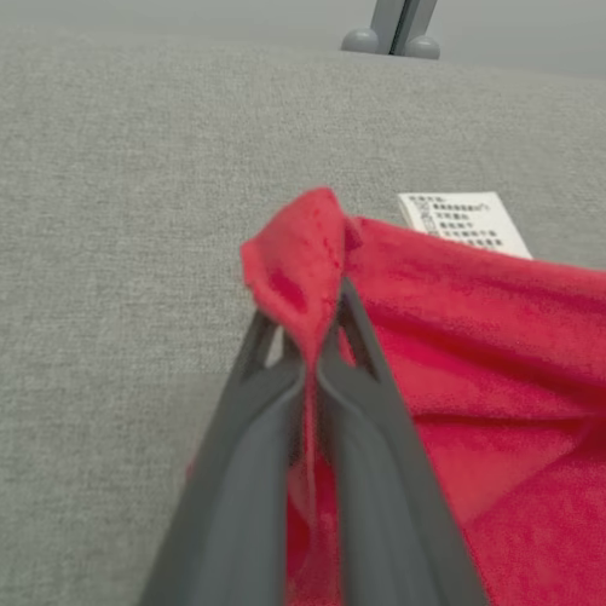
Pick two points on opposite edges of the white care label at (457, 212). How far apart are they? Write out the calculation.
Real span ≈ 4.9 cm
Edge pixels: (398, 198), (517, 227)
Span in pixels = √((517 - 398)² + (227 - 198)²) = 122 px
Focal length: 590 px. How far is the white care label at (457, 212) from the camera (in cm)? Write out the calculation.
Distance from the camera = focal length × real span / span in pixels = 590 × 4.9 / 122 = 23.7 cm
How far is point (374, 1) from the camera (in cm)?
61.5
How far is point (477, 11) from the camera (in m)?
0.64
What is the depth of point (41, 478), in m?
0.15
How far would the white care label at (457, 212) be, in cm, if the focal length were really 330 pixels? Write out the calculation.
Distance from the camera = focal length × real span / span in pixels = 330 × 4.9 / 122 = 13.3 cm
